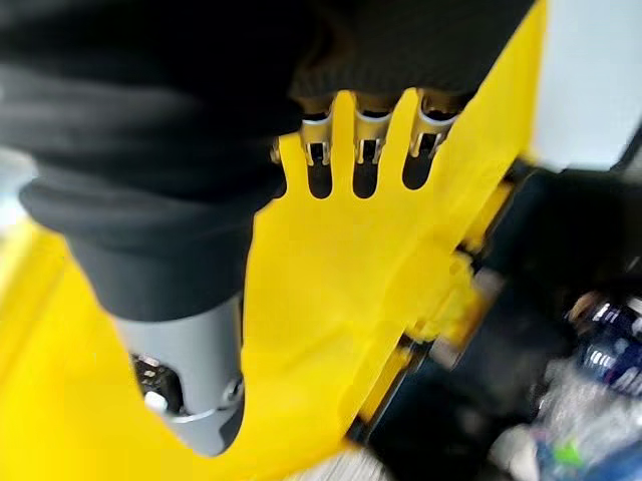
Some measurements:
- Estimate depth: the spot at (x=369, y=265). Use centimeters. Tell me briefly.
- From where the picture was taken, the spot at (x=369, y=265) is about 25.7 centimeters away.
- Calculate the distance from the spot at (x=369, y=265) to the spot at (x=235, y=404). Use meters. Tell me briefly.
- A string stretched from the spot at (x=369, y=265) to the spot at (x=235, y=404) would measure 0.195 meters.
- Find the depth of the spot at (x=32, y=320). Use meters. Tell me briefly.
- From where the picture was taken, the spot at (x=32, y=320) is about 0.130 meters away.
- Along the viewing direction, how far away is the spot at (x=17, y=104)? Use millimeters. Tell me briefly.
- Relative to the camera, the spot at (x=17, y=104) sits at a depth of 42 millimeters.
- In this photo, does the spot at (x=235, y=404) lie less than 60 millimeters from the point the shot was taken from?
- No
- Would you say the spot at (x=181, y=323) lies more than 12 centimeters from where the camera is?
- No
